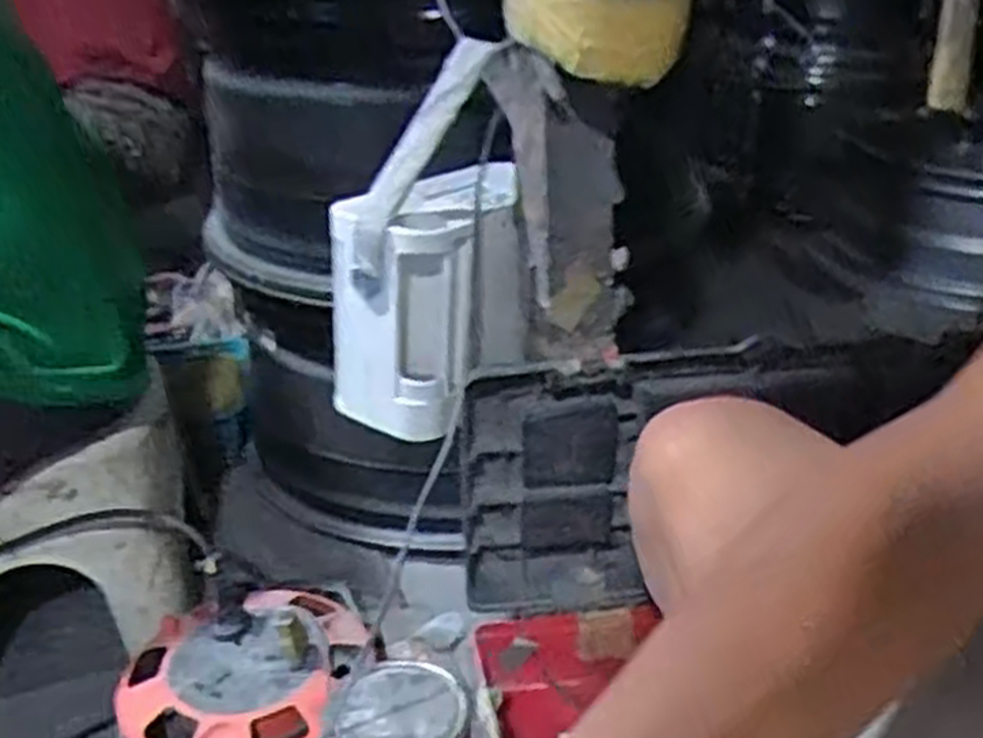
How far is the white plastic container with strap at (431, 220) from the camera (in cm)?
70.7
